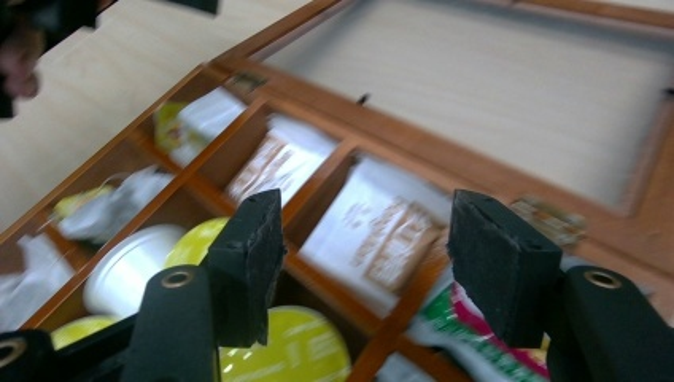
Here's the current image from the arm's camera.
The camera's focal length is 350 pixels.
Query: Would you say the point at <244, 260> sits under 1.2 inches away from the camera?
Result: no
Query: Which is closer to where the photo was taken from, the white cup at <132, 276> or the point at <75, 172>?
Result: the white cup at <132, 276>
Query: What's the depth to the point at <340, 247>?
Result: 14.9 centimeters
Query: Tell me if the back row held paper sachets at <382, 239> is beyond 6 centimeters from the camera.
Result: yes
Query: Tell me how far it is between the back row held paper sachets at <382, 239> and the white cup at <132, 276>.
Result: 11.3 centimeters
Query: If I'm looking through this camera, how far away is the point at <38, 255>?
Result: 17.9 centimeters
